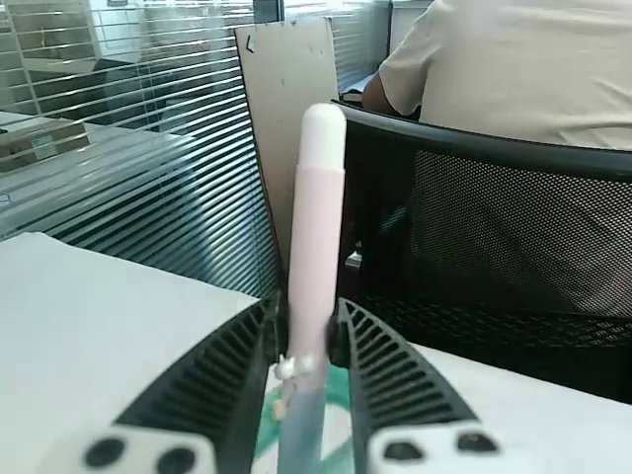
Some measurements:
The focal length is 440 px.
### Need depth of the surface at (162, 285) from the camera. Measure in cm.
49.0

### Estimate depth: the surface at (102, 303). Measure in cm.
46.6

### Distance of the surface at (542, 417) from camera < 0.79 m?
yes

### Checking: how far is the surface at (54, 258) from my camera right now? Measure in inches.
21.2

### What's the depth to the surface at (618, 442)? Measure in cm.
33.4

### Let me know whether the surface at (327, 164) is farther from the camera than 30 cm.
no

